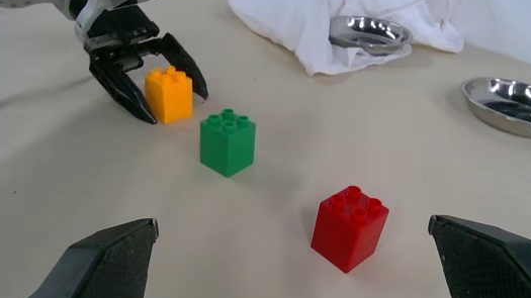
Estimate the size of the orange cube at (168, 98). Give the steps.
Actual span ≈ 4.7 cm
Opposite edges: (166, 70), (171, 122)
Apparent span = √((171 - 166)² + (122 - 70)²) = 52 px
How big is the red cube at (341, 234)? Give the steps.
Actual span ≈ 4.6 cm
Opposite edges: (324, 257), (369, 198)
Apparent span = √((369 - 324)² + (257 - 198)²) = 74 px
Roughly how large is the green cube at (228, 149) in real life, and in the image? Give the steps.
Actual span ≈ 5.2 cm
Opposite edges: (228, 109), (228, 176)
Apparent span = 176 - 109 = 67 px
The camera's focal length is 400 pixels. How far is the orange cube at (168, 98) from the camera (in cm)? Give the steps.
Depth = focal length · actual span / apparent span = 400 · 4.7 / 52 = 36.2 cm
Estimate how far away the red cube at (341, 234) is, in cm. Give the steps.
Depth = focal length · actual span / apparent span = 400 · 4.6 / 74 = 24.9 cm
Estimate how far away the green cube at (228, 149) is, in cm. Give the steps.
Depth = focal length · actual span / apparent span = 400 · 5.2 / 67 = 31.0 cm
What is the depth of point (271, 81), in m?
0.480
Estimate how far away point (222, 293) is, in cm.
22.5
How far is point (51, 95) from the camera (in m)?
0.394
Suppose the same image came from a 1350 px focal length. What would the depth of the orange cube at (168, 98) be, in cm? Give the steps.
Depth = focal length · actual span / apparent span = 1350 · 4.7 / 52 = 122.0 cm
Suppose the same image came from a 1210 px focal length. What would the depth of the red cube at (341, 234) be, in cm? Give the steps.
Depth = focal length · actual span / apparent span = 1210 · 4.6 / 74 = 75.2 cm
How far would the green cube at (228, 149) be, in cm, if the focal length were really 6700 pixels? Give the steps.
Depth = focal length · actual span / apparent span = 6700 · 5.2 / 67 = 520.0 cm
